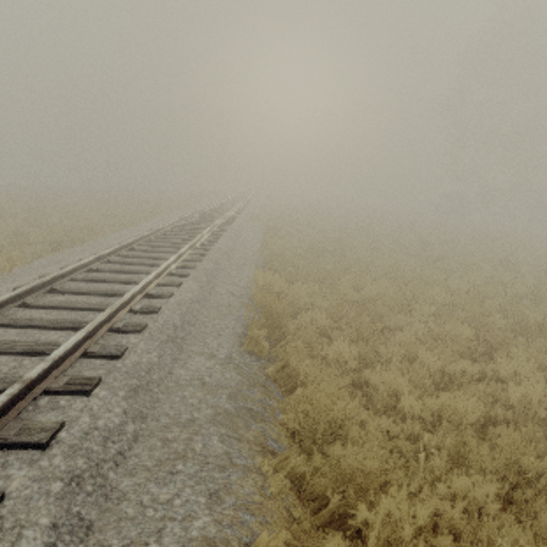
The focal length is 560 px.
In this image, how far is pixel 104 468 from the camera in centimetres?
442

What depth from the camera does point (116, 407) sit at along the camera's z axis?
17.7 ft

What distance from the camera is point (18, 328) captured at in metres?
7.66

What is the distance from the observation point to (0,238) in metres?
17.2

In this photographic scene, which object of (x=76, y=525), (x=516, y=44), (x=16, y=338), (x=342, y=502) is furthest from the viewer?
(x=516, y=44)

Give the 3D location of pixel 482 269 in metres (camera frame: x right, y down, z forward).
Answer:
(6.74, -0.10, 17.33)

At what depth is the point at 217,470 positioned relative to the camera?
4597 millimetres

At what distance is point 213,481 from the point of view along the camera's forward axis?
4.43m

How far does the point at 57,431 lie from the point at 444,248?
20128 millimetres

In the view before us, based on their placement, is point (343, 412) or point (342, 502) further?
point (343, 412)

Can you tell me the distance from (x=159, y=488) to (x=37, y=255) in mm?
12706

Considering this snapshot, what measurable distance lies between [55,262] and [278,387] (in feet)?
27.6

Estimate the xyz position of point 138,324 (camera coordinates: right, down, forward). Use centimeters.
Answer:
(-180, 71, 795)

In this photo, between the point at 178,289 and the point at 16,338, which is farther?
the point at 178,289

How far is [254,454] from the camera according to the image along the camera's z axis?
503 centimetres

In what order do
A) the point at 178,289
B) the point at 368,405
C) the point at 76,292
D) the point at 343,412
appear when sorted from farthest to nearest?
the point at 178,289 > the point at 76,292 > the point at 368,405 > the point at 343,412

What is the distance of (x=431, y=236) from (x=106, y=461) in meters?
25.6

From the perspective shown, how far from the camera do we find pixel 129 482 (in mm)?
4327

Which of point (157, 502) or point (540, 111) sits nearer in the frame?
point (157, 502)

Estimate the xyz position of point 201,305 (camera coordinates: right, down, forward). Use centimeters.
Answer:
(-121, 57, 1009)
